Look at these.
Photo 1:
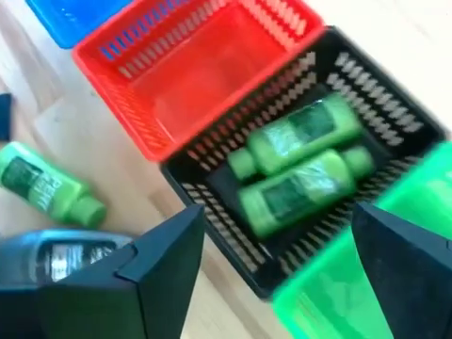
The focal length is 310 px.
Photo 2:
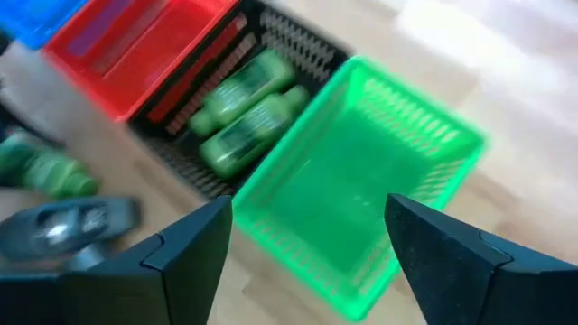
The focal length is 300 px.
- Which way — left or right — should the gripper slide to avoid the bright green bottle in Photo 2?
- Right
